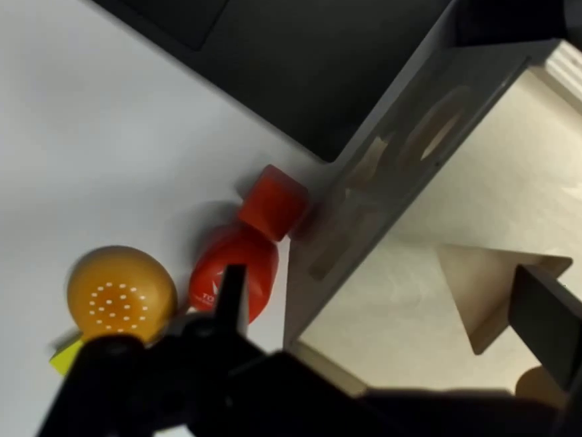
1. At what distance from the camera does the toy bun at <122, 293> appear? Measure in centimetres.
The toy bun at <122, 293> sits about 29.5 cm away.
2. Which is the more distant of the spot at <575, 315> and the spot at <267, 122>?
Farther: the spot at <267, 122>
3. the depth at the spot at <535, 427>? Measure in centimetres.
About 8.6 cm.
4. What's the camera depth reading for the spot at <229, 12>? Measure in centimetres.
It's 25.3 cm away.
